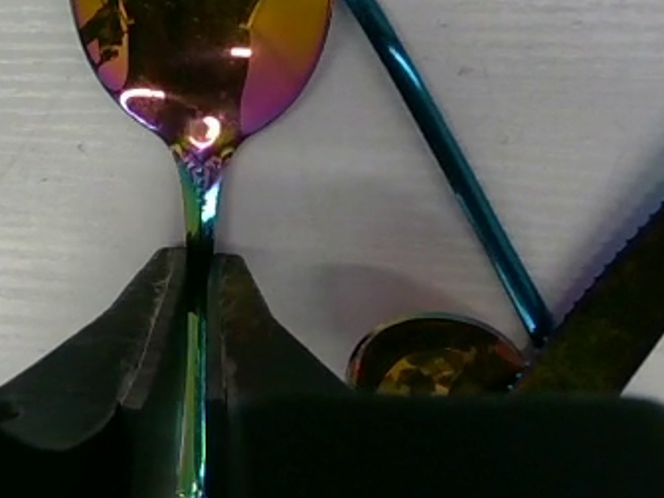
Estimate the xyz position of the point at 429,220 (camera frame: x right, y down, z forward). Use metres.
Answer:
(0.018, -0.006, 0.150)

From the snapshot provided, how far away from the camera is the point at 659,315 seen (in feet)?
0.501

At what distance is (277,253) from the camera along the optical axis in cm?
14.9

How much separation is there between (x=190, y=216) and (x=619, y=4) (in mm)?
84

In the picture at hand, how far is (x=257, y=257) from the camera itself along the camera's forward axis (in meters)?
0.149

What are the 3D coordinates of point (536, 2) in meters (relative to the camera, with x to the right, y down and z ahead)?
(0.035, -0.043, 0.136)

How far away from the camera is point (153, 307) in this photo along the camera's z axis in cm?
11.4

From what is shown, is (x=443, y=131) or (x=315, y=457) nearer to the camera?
(x=315, y=457)

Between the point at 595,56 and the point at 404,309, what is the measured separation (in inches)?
2.30

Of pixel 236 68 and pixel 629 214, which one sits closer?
pixel 236 68

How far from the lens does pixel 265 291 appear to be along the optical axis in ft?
0.497

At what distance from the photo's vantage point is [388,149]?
0.143 m

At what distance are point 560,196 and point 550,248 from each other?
10mm

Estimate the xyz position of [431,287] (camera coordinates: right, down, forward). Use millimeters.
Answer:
(19, 7, 155)

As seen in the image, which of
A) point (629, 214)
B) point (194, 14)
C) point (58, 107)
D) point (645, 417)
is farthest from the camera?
point (629, 214)

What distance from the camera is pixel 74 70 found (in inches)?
5.15

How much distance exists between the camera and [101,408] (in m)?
0.076

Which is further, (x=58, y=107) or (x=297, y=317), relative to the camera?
(x=297, y=317)

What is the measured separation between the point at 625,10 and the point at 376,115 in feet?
0.152

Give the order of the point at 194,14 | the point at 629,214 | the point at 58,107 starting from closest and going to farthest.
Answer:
the point at 194,14
the point at 58,107
the point at 629,214

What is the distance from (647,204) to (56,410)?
12.0cm

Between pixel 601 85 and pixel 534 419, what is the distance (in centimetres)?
12.0

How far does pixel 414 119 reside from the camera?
142mm
